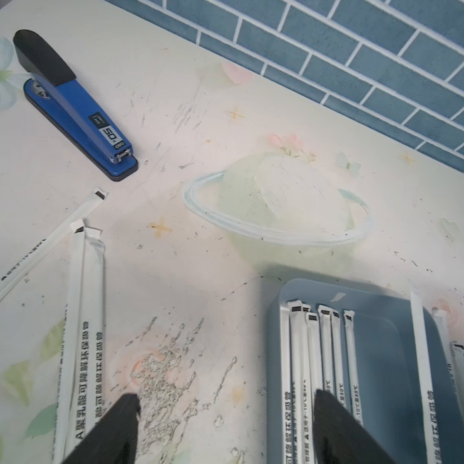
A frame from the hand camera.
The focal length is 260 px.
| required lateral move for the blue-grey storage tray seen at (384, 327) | right |
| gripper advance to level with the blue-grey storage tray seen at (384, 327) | 0.170 meters |
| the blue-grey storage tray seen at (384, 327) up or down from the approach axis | down |
